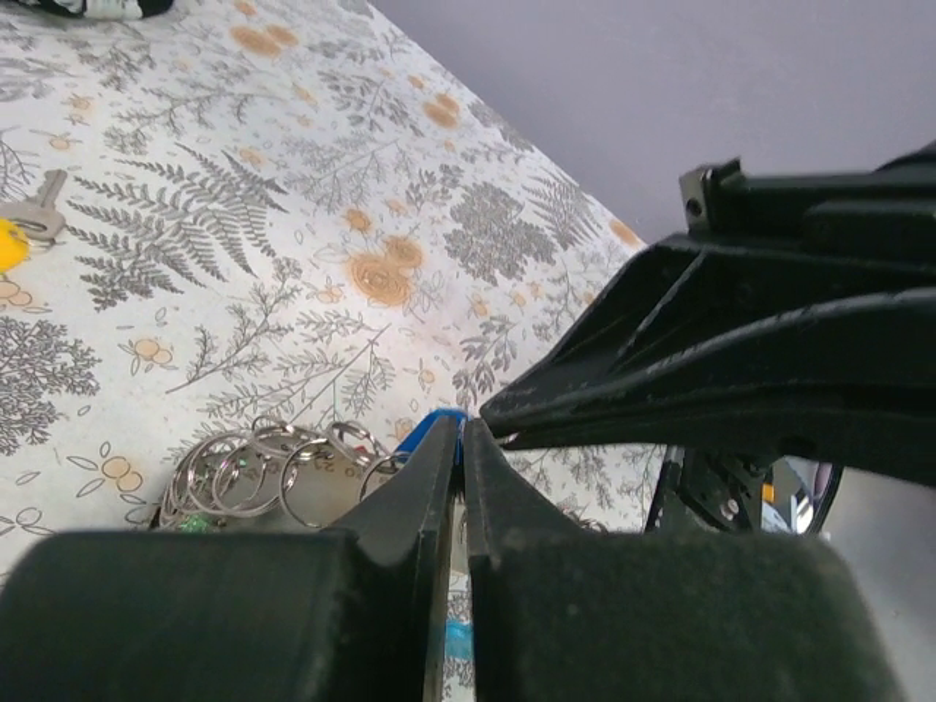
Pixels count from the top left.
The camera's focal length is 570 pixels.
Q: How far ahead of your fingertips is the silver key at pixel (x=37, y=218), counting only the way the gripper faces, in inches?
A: ~5.5 inches.
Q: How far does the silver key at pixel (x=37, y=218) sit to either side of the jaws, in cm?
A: 20.1 centimeters to the left.
